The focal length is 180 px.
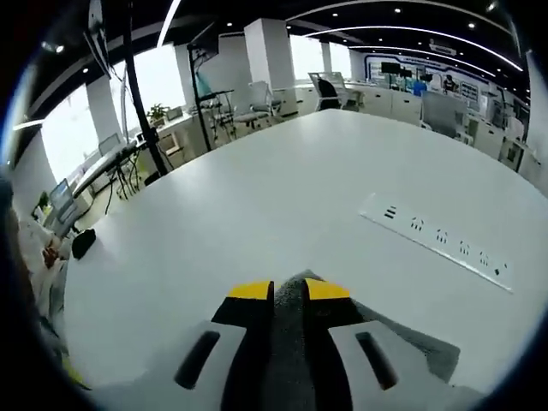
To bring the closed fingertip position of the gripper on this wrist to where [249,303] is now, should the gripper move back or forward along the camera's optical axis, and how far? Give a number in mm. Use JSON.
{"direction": "back", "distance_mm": 47}

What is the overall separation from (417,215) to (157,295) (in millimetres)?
353

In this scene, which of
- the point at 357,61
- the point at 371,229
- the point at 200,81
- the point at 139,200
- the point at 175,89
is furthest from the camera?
the point at 357,61

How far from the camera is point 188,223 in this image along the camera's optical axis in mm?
253

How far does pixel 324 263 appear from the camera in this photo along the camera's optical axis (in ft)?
0.579

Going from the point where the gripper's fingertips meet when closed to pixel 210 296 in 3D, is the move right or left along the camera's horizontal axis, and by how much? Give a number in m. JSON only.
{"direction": "left", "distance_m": 0.087}

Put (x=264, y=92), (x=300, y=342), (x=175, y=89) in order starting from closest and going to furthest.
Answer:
(x=300, y=342)
(x=264, y=92)
(x=175, y=89)

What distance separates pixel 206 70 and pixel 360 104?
3.434 metres

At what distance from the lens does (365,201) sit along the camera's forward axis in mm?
241

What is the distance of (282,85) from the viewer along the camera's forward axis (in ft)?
11.410

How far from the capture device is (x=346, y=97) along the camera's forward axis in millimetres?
1991

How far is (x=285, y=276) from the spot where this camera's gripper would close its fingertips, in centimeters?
4.9

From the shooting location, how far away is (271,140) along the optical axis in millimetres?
486

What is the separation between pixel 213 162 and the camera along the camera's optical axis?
1.402 feet

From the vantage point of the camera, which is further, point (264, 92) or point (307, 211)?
point (264, 92)

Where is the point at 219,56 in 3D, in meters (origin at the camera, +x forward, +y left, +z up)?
(3.123, 1.526, 3.460)

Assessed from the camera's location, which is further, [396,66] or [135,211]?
[396,66]

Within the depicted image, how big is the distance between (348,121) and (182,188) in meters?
0.577

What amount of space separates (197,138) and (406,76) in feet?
18.233

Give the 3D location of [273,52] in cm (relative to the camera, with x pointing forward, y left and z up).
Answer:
(296.7, 20.9, 320.2)

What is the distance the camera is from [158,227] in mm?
253

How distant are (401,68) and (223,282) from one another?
610.2 cm

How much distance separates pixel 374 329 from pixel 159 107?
3131 mm

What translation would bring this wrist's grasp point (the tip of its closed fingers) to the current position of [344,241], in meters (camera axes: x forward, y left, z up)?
(0.067, -0.059, 0.009)

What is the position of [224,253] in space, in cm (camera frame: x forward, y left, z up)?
(20.2, 7.0, -6.4)

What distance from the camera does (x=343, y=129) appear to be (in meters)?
0.506

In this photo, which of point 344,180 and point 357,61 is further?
point 357,61
